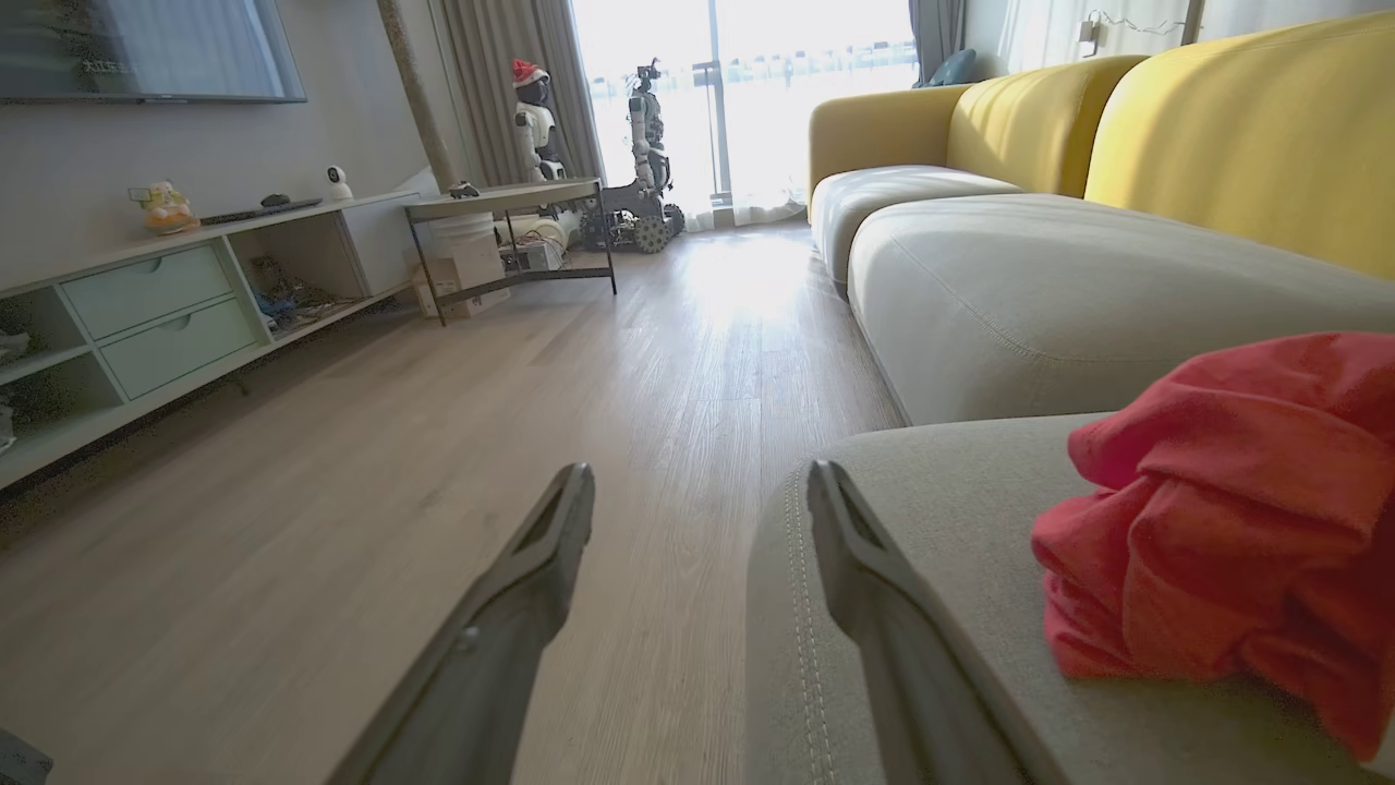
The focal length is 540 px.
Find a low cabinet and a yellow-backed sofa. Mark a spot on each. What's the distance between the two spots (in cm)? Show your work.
Low cabinet: at (162, 305), depth ≈ 134.5 cm
Yellow-backed sofa: at (1232, 130), depth ≈ 89.2 cm
Gap across the image ≈ 230.1 cm
Depth gap = 134.5 - 89.2 = 45.3 cm
Distance = √(gap across the image² + depth gap²) = √(230.1² + 45.3²) = 234.5 cm
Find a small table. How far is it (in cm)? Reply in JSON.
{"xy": [502, 206], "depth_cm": 190.2}
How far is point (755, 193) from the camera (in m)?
3.70
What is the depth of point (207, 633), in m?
0.80
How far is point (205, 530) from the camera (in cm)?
104.9
